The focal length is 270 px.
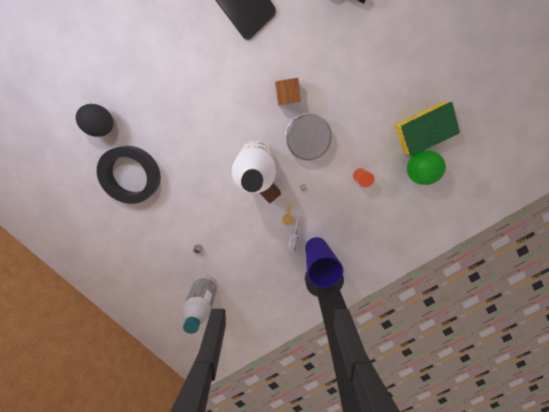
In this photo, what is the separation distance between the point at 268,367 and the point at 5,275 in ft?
6.076

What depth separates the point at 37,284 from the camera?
0.565 metres

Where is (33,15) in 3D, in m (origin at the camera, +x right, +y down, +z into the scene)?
(-0.401, -0.318, 0.446)

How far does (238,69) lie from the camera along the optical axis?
48.3cm

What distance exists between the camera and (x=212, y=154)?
53.3 cm

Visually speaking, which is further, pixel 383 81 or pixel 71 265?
pixel 71 265

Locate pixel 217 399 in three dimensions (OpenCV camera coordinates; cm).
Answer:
(-44.0, 149.3, 206.9)

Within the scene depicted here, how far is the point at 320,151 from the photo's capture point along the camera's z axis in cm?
50.3

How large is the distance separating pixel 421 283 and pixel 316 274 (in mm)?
1531

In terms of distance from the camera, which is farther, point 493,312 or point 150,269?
point 493,312

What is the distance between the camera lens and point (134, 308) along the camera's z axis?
2.147 ft

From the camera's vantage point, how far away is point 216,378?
2.438 feet

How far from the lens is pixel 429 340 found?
1926 mm

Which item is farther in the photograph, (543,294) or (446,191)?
(543,294)

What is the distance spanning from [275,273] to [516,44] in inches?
25.27

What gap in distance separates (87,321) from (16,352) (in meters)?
0.139

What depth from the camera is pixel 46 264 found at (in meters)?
0.605
